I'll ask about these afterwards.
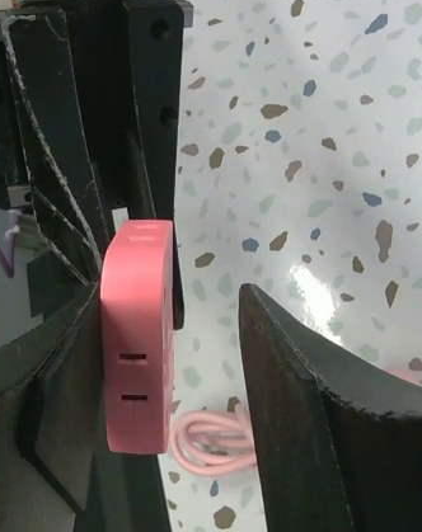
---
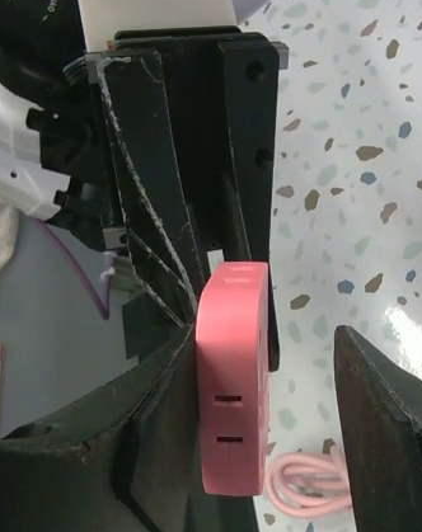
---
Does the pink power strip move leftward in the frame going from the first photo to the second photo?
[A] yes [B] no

B

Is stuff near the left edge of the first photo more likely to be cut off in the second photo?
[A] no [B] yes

A

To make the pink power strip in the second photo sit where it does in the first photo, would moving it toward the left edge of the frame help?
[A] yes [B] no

A

